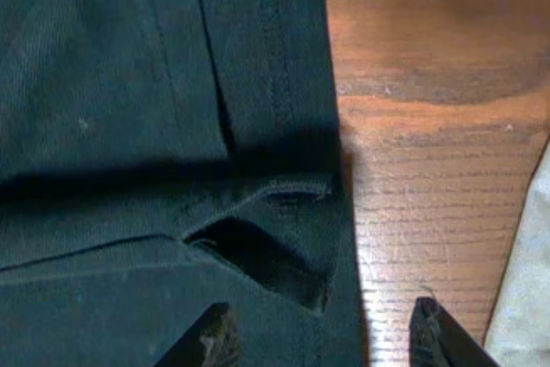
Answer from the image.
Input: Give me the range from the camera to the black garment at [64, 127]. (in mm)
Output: 181
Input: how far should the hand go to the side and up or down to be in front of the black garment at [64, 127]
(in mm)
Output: left by 85, then up by 1
